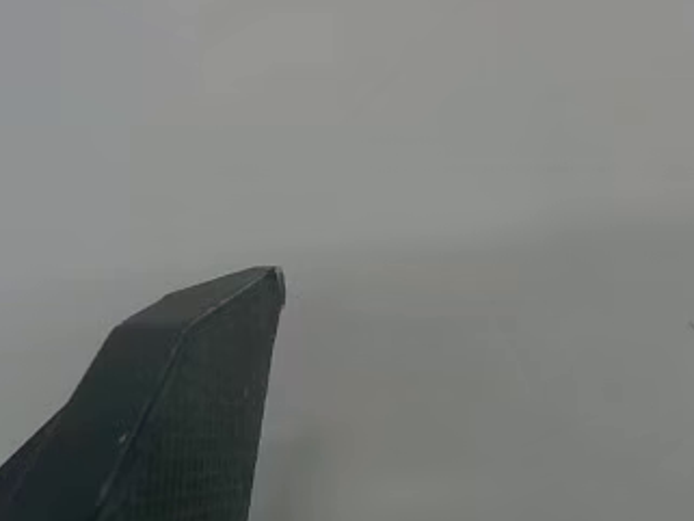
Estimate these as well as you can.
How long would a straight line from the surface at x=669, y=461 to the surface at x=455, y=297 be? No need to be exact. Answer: My estimate is 4 cm.
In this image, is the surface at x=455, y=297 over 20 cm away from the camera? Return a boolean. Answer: False
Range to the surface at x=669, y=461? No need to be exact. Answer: I'd estimate 11 cm.
